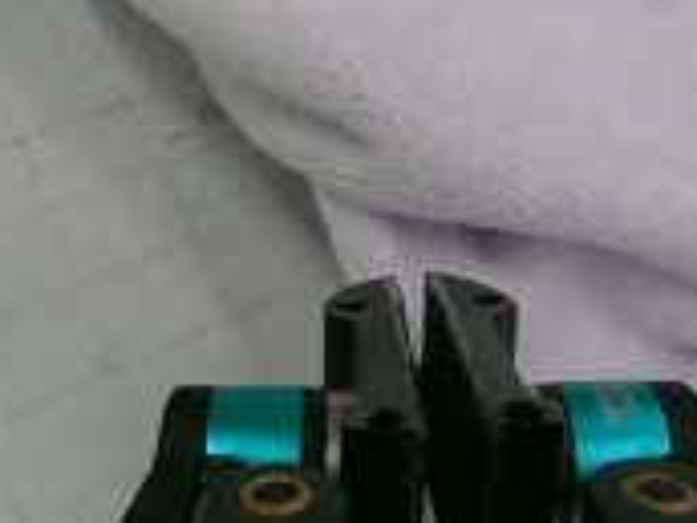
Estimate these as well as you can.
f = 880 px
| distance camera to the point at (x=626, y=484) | 70 millimetres. |
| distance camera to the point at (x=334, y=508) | 68 millimetres. |
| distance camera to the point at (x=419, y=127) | 128 millimetres. |
